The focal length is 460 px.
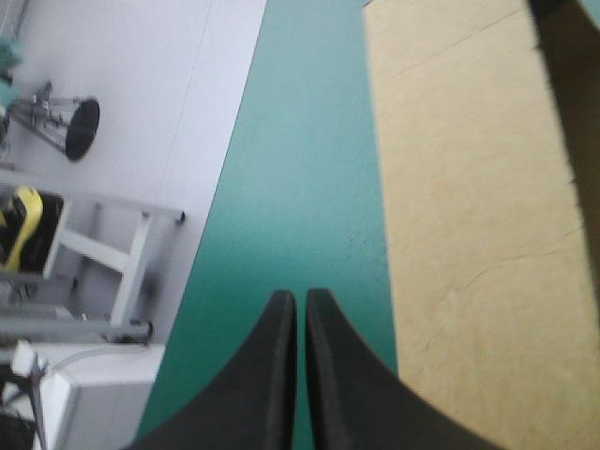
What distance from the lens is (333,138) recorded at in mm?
564

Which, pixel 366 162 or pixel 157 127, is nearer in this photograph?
pixel 366 162

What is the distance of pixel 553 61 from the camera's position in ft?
1.248

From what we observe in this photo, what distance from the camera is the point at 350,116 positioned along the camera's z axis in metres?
0.552

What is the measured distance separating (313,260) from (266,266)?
0.261 ft

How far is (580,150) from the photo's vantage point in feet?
1.222

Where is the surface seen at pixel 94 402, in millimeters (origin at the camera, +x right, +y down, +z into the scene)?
(-609, 607, 1414)

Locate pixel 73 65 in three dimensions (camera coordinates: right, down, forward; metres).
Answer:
(-1.971, -1.215, 4.148)

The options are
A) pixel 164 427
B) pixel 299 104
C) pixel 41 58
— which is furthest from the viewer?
pixel 41 58

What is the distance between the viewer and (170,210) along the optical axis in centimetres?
242.5

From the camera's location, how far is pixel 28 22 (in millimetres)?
5153

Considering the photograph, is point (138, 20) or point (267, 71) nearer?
point (267, 71)

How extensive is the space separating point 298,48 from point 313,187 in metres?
0.215

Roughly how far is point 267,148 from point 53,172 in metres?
3.768

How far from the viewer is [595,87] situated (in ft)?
1.227

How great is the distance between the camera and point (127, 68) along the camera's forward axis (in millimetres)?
3335

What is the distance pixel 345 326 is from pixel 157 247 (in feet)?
8.274
